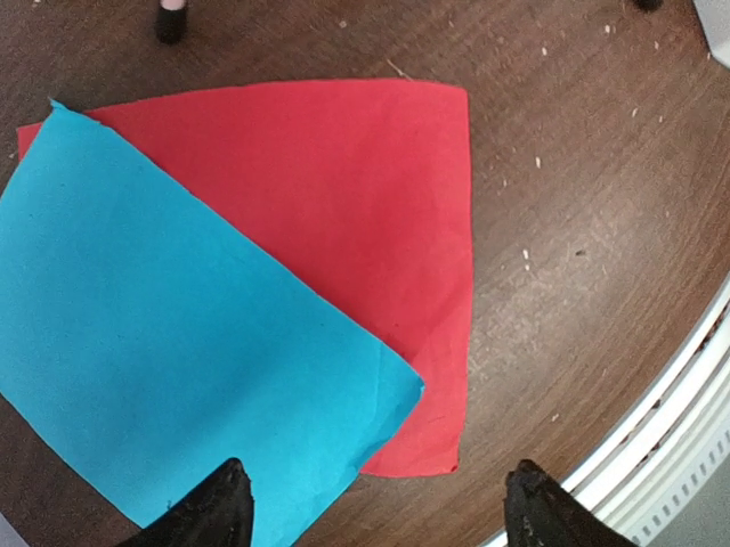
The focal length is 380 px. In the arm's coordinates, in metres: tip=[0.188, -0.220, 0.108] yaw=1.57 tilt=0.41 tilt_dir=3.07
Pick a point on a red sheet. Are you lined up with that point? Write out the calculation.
Red sheet: at (343, 205)
Spot straight below the gripper: (374, 390)
Error right in the image ≈ -0.015 m
Error up in the image ≈ 0.091 m
Image right, in the arm's axes = (cos(yaw), sin(yaw)) = (cos(1.57), sin(1.57)) = (0.001, 1.000)
Image up, in the arm's axes = (-sin(yaw), cos(yaw)) = (-1.000, 0.001)
Move = error right × image right + error up × image up = -0.015 × (0.001, 1.000) + 0.091 × (-1.000, 0.001) = (-0.091, -0.015) m
Target = tip + move = (0.188, -0.220) + (-0.091, -0.015) = (0.097, -0.235) m
Distance to move = √((-0.091)² + (-0.015)²) = 0.092 m
Lined up (within 0.02 m)? 0.092 ≥ 0.02, so no
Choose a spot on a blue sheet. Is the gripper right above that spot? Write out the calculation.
Blue sheet: at (170, 342)
Spot straight below the gripper: (374, 390)
Error right in the image ≈ -0.110 m
Error up in the image ≈ 0.021 m
Image right, in the arm's axes = (cos(yaw), sin(yaw)) = (cos(1.57), sin(1.57)) = (0.001, 1.000)
Image up, in the arm's axes = (-sin(yaw), cos(yaw)) = (-1.000, 0.001)
Move = error right × image right + error up × image up = -0.110 × (0.001, 1.000) + 0.021 × (-1.000, 0.001) = (-0.021, -0.110) m
Target = tip + move = (0.188, -0.220) + (-0.021, -0.110) = (0.167, -0.330) m
Distance to move = √((-0.021)² + (-0.110)²) = 0.112 m
Lined up (within 0.02 m)? 0.112 ≥ 0.02, so no
